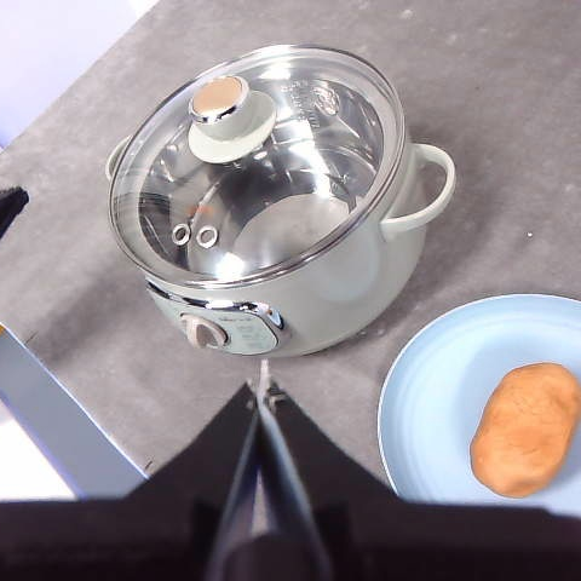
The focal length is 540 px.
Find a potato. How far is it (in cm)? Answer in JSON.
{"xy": [533, 412], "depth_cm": 33.3}
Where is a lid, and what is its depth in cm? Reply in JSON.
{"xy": [266, 157], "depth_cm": 51.5}
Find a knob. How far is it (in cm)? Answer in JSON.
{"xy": [205, 333], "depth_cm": 41.3}
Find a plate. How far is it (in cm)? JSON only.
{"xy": [447, 372], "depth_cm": 41.6}
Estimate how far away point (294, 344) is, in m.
0.423
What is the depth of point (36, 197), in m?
0.716
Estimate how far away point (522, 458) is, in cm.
32.5
